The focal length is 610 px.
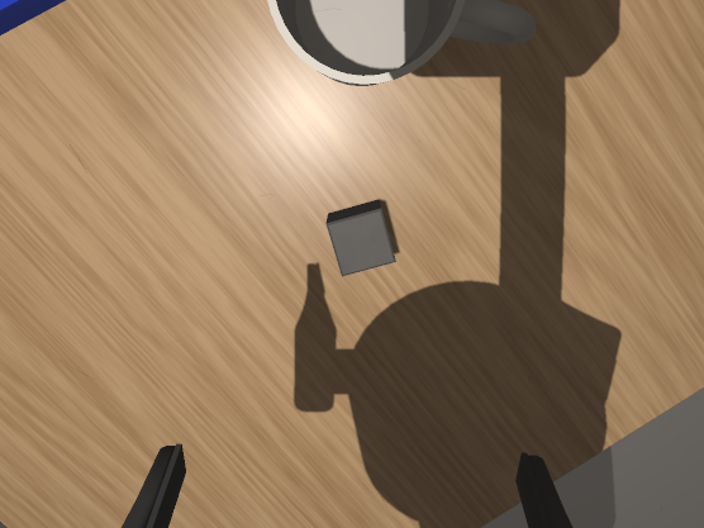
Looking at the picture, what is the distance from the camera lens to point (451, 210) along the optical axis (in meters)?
0.333

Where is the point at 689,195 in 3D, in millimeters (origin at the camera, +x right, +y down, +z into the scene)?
(181, -37, 331)

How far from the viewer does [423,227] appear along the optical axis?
33.5cm

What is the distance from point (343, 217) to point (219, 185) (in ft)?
0.237

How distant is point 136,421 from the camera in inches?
14.47

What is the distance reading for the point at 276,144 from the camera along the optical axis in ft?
1.061

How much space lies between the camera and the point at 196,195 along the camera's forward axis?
0.331 metres

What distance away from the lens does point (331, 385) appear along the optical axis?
361mm

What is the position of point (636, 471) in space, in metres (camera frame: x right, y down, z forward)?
(0.611, 0.447, 1.321)

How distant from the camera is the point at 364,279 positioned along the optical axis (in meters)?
0.343

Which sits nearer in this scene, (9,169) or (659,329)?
(9,169)

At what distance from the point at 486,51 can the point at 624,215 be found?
0.382ft

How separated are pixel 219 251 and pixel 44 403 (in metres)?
0.145

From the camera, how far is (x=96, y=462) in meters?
0.375

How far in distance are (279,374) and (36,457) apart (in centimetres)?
16.2
